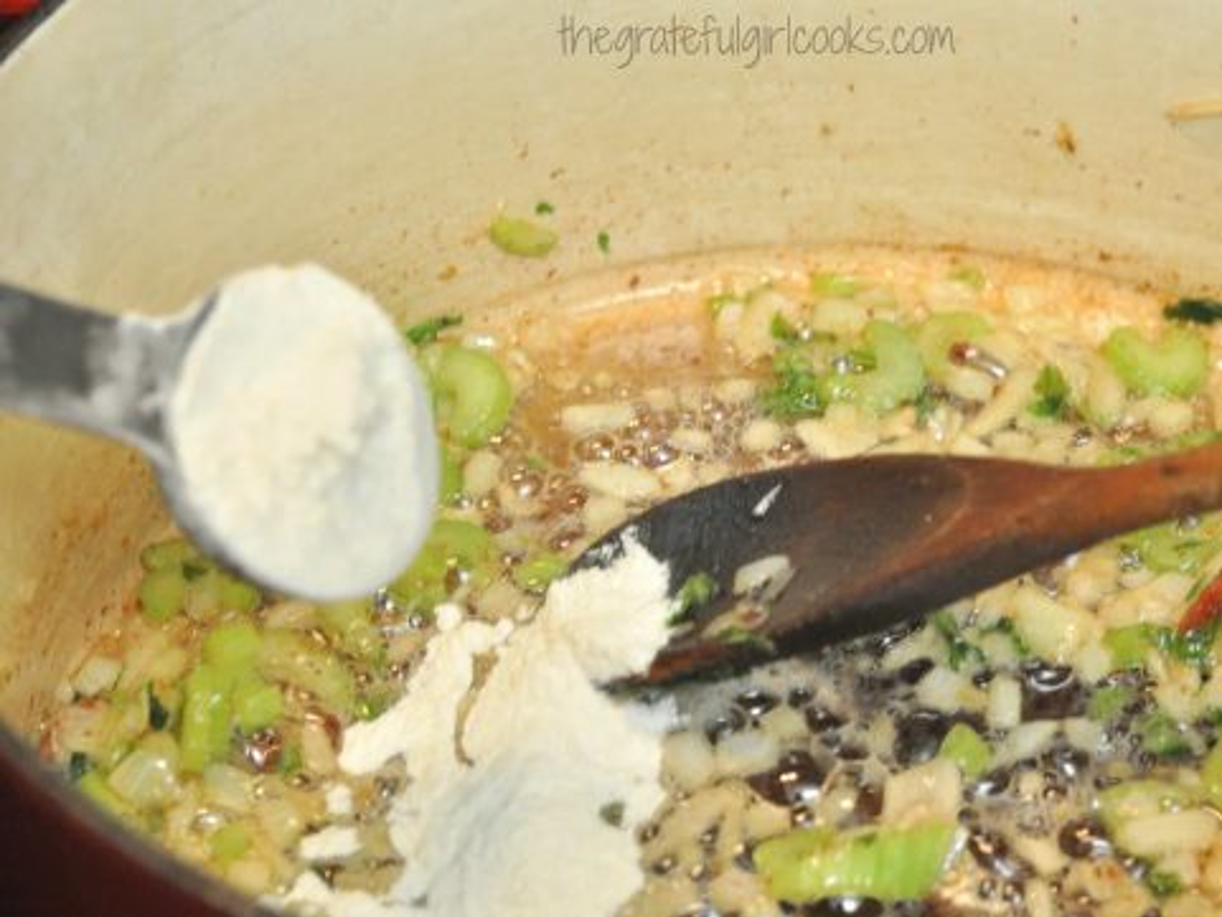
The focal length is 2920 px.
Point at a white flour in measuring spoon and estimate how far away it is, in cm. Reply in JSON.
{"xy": [303, 435], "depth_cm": 32.6}
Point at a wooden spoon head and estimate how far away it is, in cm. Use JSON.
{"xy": [832, 552], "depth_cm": 39.6}
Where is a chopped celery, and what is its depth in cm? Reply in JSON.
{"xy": [854, 862], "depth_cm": 38.3}
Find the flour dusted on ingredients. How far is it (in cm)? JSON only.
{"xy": [519, 786], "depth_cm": 38.2}
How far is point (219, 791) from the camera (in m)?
0.398
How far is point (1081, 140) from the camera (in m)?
0.464
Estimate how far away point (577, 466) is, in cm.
44.6
